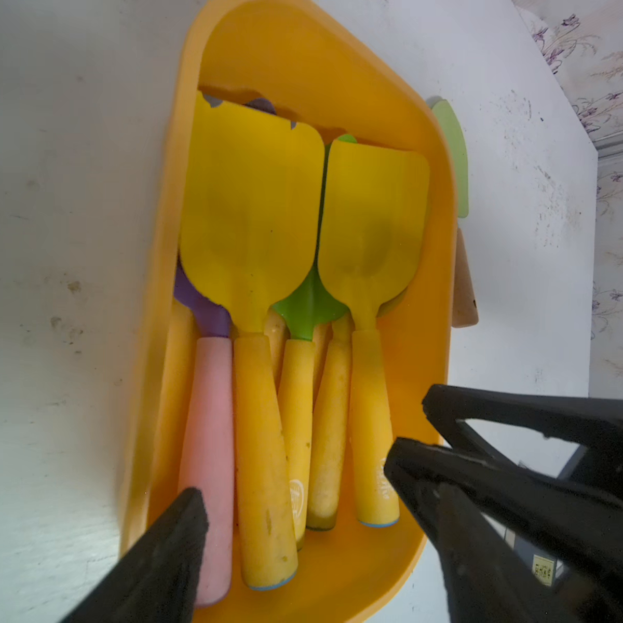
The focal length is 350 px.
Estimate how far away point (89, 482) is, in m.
0.147
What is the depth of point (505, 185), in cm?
41.5
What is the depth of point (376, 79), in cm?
17.2
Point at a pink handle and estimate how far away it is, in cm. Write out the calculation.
Location: (209, 432)
Endpoints: (179, 472), (234, 472)
Size in the image = 234 - 179 = 55 px
Physical size ≈ 2.3 cm
Depth = focal length · physical size / size in the image = 350 · 2.3 / 55 = 14.6 cm
